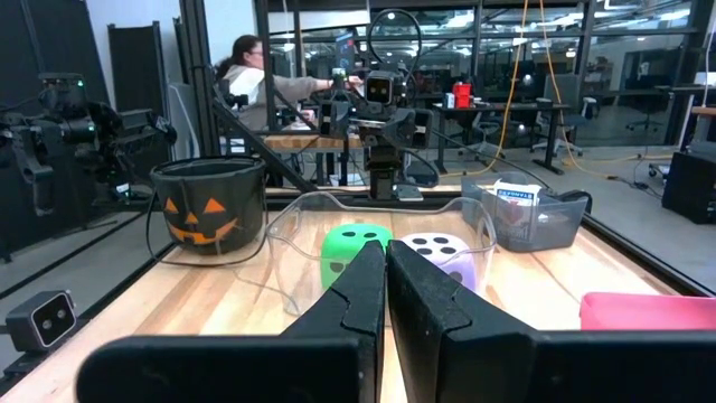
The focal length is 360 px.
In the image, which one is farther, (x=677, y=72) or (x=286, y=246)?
(x=677, y=72)

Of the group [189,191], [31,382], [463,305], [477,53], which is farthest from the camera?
[477,53]

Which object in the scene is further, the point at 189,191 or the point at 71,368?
the point at 189,191

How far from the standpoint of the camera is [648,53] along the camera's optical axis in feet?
13.943

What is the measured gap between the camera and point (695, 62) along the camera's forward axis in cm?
424.9

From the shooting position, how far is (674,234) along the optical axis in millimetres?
2406

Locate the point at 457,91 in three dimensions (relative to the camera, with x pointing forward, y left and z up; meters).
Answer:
(3.557, -0.987, 1.042)

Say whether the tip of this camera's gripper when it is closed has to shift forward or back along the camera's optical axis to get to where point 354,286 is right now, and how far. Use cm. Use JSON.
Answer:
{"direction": "back", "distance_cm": 3.4}

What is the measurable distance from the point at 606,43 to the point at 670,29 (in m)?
0.711

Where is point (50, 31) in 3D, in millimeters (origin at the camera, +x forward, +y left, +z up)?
(2461, 2091, 1132)

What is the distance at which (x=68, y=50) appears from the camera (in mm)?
2577

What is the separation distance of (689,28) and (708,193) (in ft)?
9.529

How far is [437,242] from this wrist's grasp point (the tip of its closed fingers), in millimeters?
327

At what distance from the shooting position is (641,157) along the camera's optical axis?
4182 millimetres

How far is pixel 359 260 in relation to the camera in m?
0.090

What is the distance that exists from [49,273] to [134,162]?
6.623 feet

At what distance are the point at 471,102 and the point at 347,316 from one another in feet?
12.744

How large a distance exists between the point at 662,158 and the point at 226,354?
529.4 centimetres

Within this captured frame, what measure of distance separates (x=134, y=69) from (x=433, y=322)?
3743 mm

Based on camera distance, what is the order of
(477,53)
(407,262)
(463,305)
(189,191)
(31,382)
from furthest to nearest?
(477,53) → (189,191) → (31,382) → (407,262) → (463,305)

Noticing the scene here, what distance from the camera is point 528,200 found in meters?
0.562

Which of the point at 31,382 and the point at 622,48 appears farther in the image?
the point at 622,48

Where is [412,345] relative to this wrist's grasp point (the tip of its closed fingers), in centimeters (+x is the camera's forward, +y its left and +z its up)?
(-3.3, -0.1, -1.2)

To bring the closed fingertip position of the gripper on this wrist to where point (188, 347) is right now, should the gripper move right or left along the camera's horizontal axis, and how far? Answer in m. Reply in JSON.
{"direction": "left", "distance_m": 0.027}

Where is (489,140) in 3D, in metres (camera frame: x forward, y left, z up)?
(4.222, -1.549, 0.664)

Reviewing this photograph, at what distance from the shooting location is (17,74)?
2.298 meters

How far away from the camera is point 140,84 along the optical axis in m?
3.105
